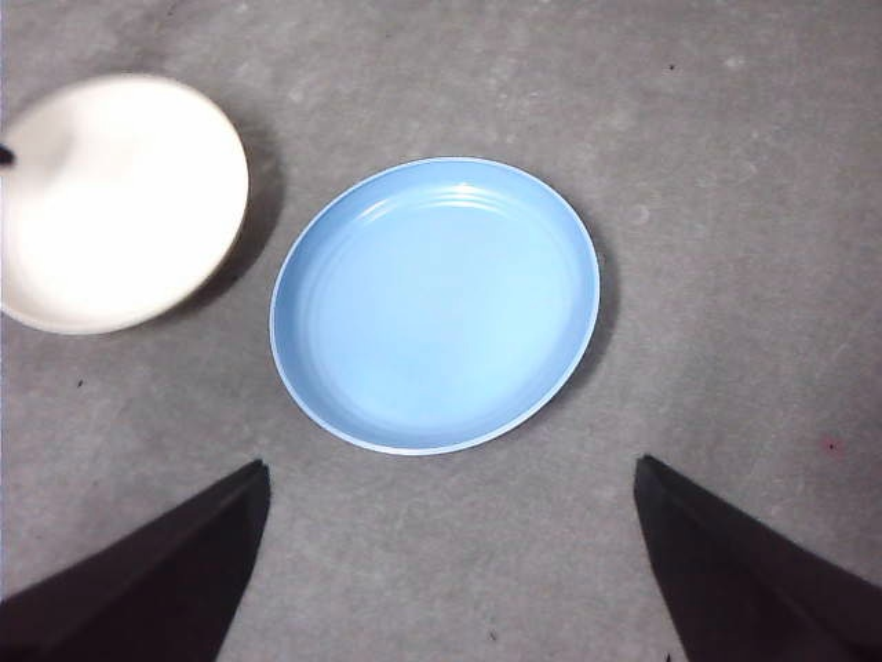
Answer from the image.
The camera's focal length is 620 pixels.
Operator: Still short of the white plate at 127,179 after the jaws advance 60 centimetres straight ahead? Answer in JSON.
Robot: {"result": false}
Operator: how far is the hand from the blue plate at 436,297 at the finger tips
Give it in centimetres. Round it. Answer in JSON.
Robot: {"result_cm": 27}
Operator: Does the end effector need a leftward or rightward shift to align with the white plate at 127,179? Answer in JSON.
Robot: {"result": "left"}
